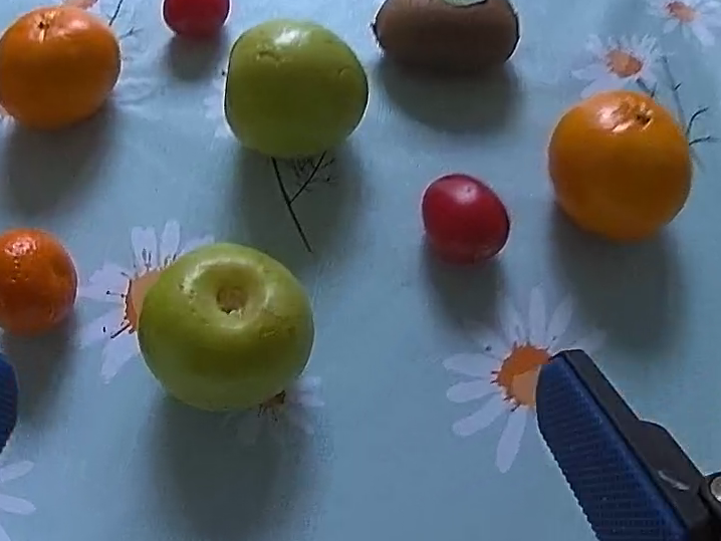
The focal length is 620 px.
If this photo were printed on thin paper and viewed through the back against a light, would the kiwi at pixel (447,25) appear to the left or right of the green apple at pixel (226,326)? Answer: left
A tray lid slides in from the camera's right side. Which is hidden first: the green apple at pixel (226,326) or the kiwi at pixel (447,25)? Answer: the kiwi
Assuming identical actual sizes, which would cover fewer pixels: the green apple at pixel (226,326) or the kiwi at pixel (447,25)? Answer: the kiwi
